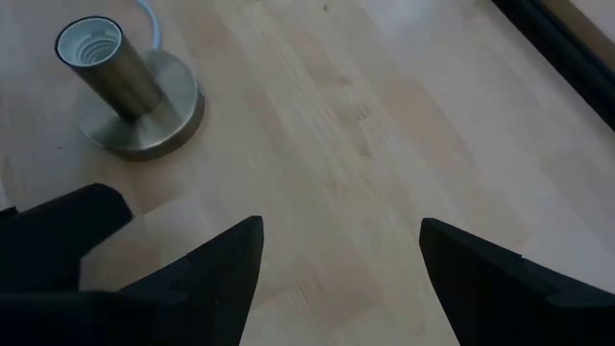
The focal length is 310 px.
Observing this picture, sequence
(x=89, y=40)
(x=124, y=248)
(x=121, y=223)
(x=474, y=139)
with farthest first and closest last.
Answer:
(x=474, y=139) > (x=124, y=248) > (x=89, y=40) > (x=121, y=223)

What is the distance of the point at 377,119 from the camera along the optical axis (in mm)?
267

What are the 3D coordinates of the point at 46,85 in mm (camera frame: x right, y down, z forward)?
(-230, -78, 270)

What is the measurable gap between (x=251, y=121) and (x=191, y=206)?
8.4 centimetres

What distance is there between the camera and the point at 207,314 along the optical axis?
0.063 m

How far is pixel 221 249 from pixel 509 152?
0.268 meters

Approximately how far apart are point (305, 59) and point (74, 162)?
0.693 ft

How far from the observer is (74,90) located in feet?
0.882

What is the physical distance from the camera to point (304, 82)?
0.278 meters

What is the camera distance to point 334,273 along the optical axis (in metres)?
0.224

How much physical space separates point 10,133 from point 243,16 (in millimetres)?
222

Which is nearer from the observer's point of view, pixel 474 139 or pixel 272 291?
pixel 272 291

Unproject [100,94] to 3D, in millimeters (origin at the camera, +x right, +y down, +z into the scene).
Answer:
(-146, -55, 215)

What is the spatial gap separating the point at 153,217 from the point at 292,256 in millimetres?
109

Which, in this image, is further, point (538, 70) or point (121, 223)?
point (538, 70)

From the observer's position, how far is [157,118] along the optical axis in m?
0.244

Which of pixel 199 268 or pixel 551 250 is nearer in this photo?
pixel 199 268

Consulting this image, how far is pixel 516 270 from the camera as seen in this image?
68mm

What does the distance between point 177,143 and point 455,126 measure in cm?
23.3

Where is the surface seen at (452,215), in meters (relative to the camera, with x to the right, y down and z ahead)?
(0.110, 0.032, 0.241)

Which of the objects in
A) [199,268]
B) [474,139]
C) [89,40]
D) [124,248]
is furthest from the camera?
[474,139]

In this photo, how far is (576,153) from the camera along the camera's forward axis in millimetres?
263

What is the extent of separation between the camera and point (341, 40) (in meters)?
0.294
